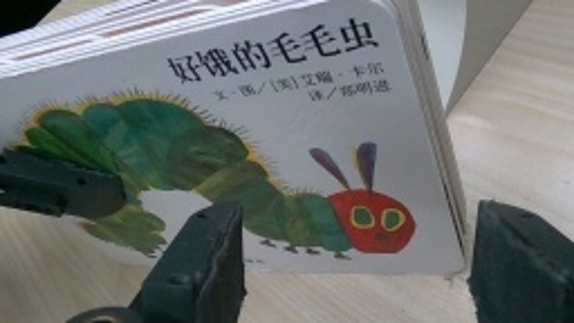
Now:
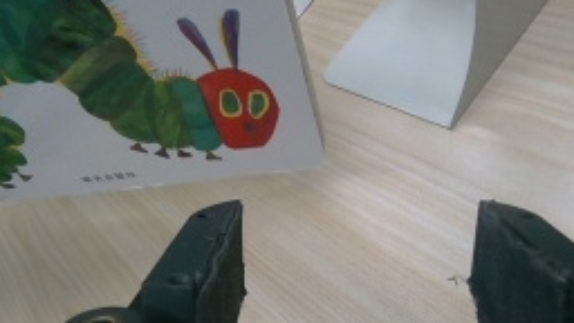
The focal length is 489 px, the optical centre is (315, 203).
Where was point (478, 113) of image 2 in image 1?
[469, 103]
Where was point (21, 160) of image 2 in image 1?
moved
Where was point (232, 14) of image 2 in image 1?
moved
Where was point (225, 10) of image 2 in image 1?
moved
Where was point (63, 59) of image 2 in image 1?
moved
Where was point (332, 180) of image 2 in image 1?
hidden
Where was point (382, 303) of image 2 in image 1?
[382, 280]
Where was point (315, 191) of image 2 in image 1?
hidden
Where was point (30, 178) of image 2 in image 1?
moved
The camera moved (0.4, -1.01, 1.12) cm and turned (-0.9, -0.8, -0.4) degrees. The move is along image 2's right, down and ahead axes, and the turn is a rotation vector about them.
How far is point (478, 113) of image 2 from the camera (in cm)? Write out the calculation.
In image 1: (469, 103)
Lens distortion: small
Without the rotation = (469, 103) rotated by (0.9, 0.8, 0.4) degrees = (478, 96)
Disparity in y = 96 − 113 = -17 px
Pixels from centre = 96 − 203 = -107 px
Depth = (focal length × move down − pixels from centre × move ahead) / disparity = (489 × (-1.01) − (-107) × 1.12) / (-17) = (-493.89 − (-119.84)) / (-17) = -374.05 / (-17) = 22.0 cm
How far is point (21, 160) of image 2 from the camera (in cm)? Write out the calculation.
In image 1: it moved, so can't triangulate
Depth ≈ 21.0 cm
